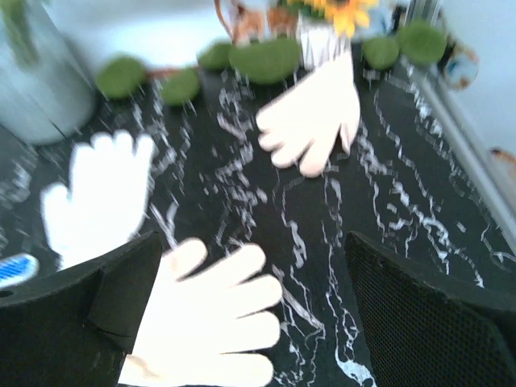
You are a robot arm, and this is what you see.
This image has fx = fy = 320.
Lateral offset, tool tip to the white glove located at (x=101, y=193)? Looks like 20.2 centimetres to the left.
